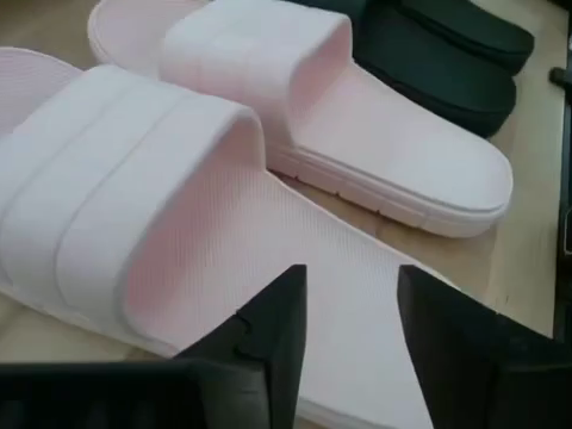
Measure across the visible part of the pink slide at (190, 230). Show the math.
Actual size ≈ 9.7 cm
Edge pixels: (144, 347), (241, 105)
Size in the image = sqrt((241 - 144)^2 + (347 - 105)^2) = 261 px
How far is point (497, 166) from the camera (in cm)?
23.1
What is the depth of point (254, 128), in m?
0.164
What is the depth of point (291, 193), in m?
0.185
